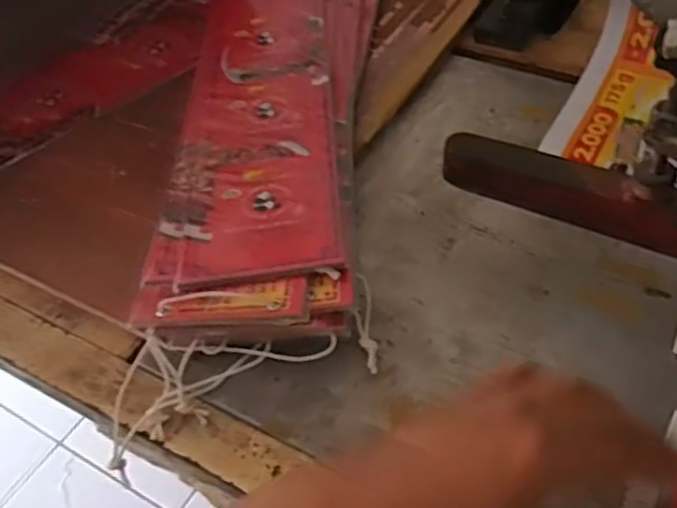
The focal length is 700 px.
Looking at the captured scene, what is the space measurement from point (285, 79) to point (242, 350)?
24.9 cm

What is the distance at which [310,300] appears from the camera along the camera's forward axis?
424 mm

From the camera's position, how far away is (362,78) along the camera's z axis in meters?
0.620

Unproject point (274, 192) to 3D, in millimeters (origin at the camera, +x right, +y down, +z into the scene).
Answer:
(-43, -44, 490)

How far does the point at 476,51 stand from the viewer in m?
0.647

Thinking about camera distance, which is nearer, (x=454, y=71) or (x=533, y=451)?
(x=533, y=451)

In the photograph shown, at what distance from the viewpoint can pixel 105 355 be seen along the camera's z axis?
1.575ft

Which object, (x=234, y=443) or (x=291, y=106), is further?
(x=291, y=106)

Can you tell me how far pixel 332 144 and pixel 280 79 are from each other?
0.099 meters

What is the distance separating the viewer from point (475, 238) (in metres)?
0.502

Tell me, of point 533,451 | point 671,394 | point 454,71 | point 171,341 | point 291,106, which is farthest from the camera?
point 454,71

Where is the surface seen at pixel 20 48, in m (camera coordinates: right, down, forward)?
(-0.286, -0.188, 0.648)

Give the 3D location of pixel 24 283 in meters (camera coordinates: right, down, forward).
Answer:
(-0.219, 0.020, 0.509)

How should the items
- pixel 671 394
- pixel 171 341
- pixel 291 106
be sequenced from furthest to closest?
pixel 291 106 → pixel 171 341 → pixel 671 394

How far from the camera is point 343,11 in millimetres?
665

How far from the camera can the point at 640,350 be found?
1.393ft

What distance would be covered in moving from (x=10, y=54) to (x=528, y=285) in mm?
499

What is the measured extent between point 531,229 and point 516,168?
0.303 feet

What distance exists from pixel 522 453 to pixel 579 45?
0.469 m

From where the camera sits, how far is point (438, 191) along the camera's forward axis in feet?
1.752

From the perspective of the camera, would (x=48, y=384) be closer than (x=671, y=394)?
No

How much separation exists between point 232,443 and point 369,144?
265mm

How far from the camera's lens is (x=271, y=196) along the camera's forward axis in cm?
48.7
